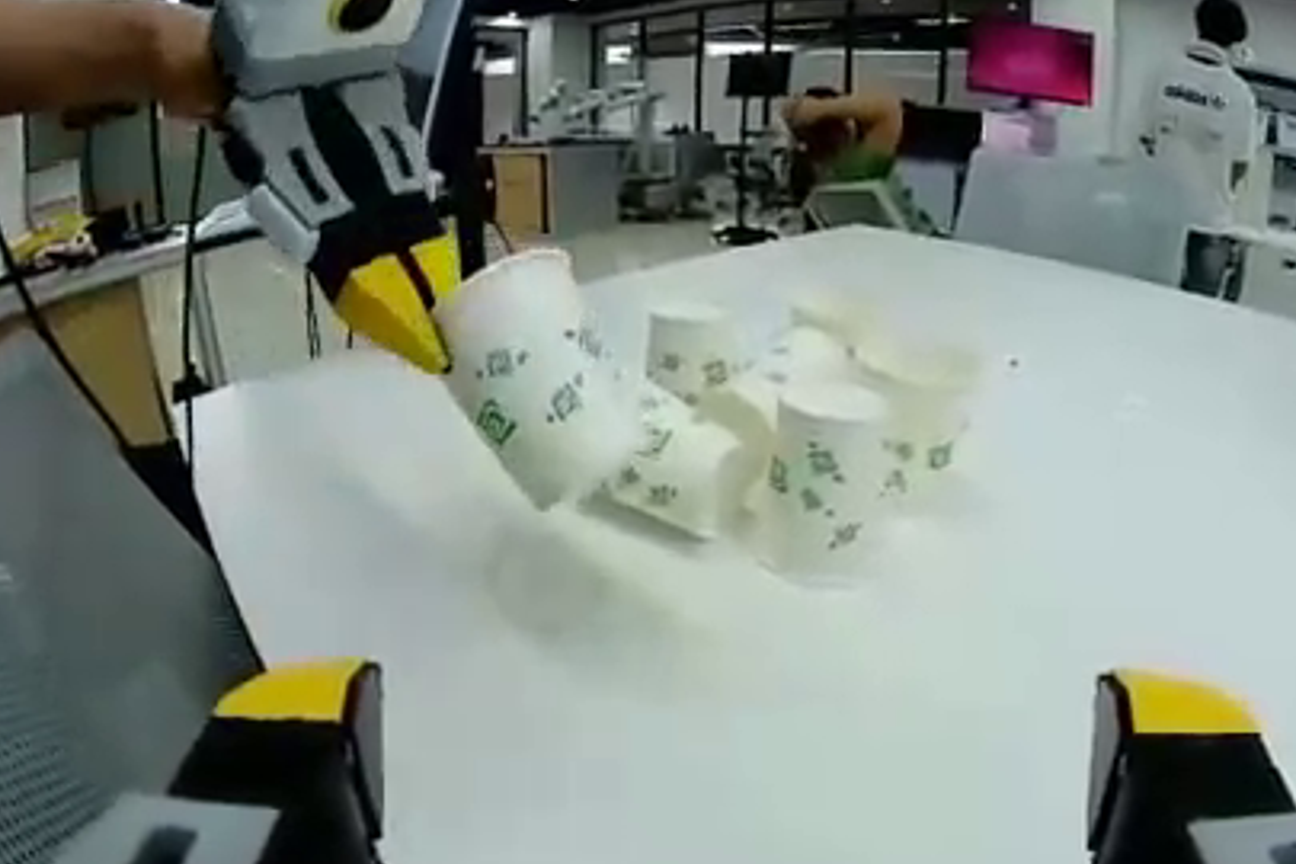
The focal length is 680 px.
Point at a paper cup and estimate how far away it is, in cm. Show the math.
Position in the image: (529, 372)
Endpoints: (484, 271), (594, 491)
Apparent size = sqrt((594 - 484)^2 + (491 - 271)^2) = 246 px
Actual size ≈ 8.9 cm
Distance = focal length * actual size / apparent size = 680 * 8.9 / 246 = 24.6 cm
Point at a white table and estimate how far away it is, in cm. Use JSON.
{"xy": [987, 651], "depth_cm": 25.7}
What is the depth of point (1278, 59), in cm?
339.3
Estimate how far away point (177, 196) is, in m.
4.263
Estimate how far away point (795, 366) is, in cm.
40.8
